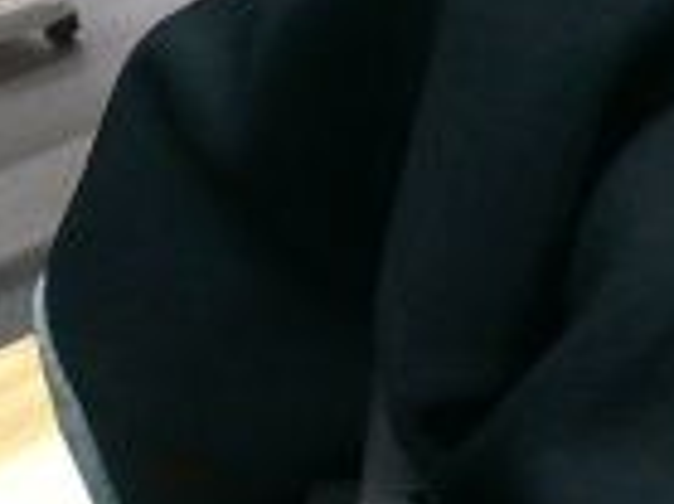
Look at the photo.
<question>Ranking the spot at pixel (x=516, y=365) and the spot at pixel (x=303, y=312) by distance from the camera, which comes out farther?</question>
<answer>the spot at pixel (x=303, y=312)</answer>
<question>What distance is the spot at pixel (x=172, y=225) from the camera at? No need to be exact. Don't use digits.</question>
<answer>eleven centimetres</answer>
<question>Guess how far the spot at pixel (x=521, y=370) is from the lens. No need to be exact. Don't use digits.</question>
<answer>eight centimetres</answer>
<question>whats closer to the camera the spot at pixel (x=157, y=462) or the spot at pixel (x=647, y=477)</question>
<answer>the spot at pixel (x=647, y=477)</answer>
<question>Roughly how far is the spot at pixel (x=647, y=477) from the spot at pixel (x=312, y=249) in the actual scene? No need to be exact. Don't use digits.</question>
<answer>four centimetres</answer>
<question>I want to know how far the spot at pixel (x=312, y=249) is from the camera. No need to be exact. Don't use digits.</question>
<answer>ten centimetres</answer>
